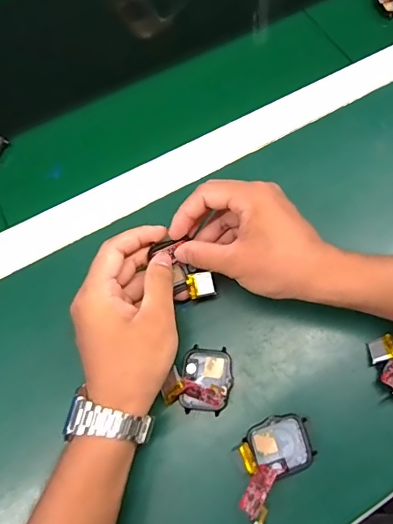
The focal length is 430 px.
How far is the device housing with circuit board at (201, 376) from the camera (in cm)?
33.1
